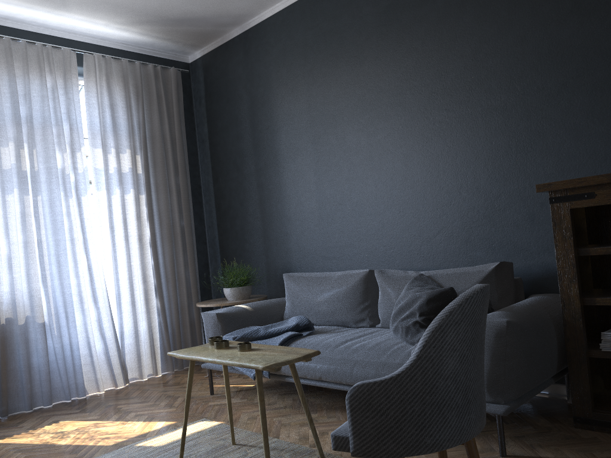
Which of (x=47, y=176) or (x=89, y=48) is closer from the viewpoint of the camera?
(x=47, y=176)

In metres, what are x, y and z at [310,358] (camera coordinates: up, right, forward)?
(-0.50, 0.02, 2.18)

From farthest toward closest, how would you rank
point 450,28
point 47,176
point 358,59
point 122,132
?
point 122,132
point 47,176
point 358,59
point 450,28

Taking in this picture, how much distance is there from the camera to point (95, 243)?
4.30 meters

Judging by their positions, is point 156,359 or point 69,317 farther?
point 156,359

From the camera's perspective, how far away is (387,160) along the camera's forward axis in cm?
369

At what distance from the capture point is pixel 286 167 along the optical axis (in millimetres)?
4424

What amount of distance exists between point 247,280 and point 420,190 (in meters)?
1.58

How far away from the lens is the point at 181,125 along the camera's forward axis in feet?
16.3

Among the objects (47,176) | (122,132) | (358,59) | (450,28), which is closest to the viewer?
(450,28)

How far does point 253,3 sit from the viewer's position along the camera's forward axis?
4.30 m

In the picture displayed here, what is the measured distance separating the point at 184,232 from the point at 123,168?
81cm

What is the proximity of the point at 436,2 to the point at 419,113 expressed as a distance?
69 centimetres

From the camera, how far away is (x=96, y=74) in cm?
443

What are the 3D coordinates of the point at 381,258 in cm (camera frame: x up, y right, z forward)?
(-15, 54, 378)

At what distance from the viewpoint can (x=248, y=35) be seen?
467 centimetres

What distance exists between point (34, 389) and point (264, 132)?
2705mm

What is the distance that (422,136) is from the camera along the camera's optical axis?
11.4 feet

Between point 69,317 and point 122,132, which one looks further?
point 122,132

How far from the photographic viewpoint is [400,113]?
142 inches

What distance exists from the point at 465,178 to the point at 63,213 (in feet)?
9.92

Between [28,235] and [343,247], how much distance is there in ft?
7.72

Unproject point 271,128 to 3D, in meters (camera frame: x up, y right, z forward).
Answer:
(0.93, -0.29, 4.53)
